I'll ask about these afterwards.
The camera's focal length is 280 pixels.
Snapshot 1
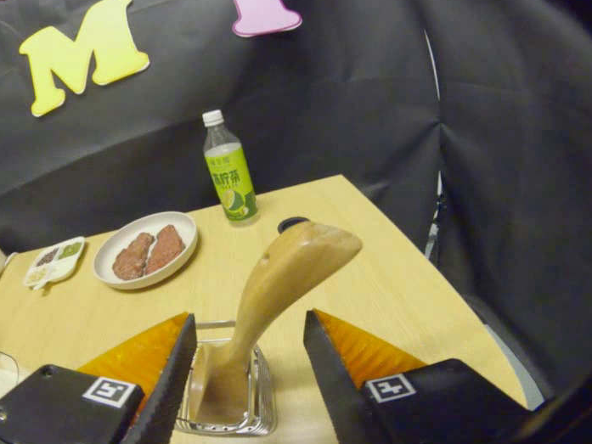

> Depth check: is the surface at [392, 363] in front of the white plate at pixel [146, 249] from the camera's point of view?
yes
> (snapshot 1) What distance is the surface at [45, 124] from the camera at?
~418 mm
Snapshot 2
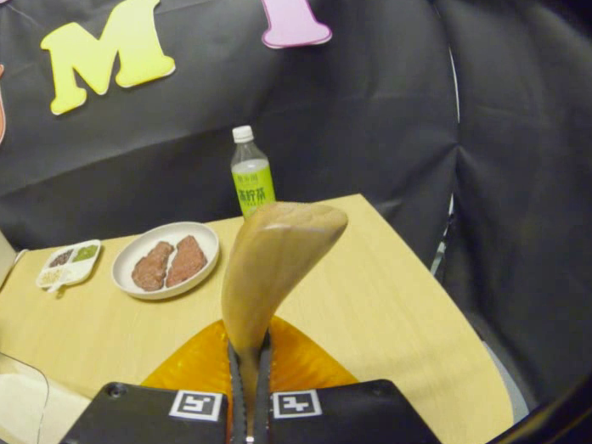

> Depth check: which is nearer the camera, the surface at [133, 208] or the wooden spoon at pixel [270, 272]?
the wooden spoon at pixel [270, 272]
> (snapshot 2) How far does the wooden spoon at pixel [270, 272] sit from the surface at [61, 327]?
~454 mm
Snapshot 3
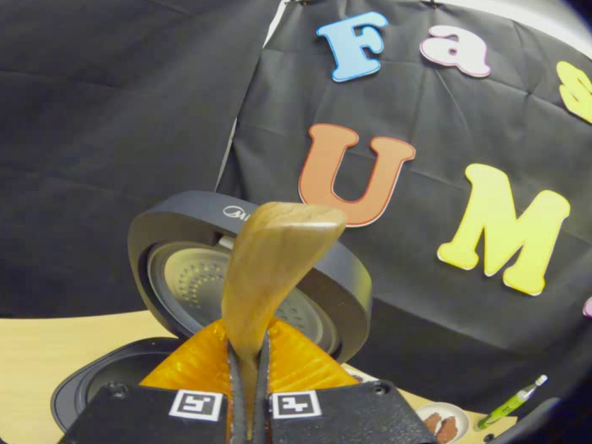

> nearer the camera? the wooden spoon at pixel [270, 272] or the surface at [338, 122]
the wooden spoon at pixel [270, 272]
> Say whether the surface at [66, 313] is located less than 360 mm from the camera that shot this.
no
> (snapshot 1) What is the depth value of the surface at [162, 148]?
~551 mm
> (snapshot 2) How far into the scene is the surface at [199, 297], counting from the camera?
~364 mm
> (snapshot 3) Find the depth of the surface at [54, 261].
~719 mm
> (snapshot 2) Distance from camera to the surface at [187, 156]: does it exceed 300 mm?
yes
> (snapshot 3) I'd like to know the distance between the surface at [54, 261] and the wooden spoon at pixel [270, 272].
~1097 mm
